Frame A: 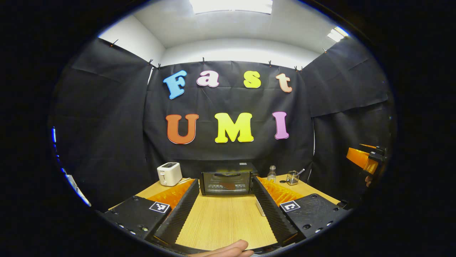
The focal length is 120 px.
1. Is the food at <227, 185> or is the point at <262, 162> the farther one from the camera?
The point at <262, 162>.
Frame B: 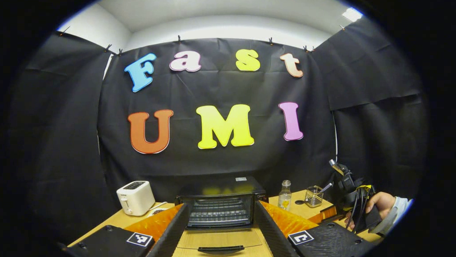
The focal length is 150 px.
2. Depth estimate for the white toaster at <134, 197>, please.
442 millimeters.
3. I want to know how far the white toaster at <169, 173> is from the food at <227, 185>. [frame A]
379 millimeters.
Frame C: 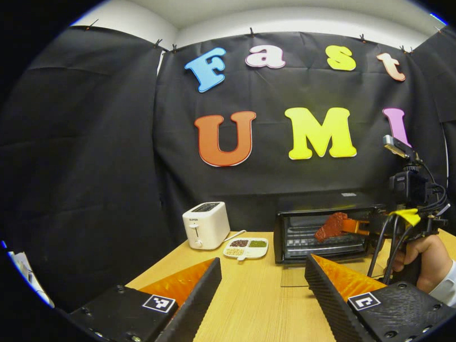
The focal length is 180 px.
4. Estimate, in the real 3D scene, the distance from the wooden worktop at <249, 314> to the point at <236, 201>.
569 millimeters.
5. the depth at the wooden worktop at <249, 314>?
252 millimeters.
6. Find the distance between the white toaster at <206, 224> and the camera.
568 millimeters.
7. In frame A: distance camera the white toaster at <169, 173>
616 millimeters.
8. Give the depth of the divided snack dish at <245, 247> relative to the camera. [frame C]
556 millimeters.
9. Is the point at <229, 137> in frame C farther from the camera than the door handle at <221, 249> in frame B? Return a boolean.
True
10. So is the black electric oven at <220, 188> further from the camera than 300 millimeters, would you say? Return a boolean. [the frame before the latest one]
True
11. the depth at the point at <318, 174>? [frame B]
812 millimeters.
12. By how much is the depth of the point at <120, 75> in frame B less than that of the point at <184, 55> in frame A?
341 millimeters.
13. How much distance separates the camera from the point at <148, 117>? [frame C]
783 millimeters.
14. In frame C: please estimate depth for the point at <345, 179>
676 millimeters.
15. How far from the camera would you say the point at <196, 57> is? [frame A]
1057 millimeters.
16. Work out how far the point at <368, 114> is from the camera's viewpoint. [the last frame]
658 millimeters.
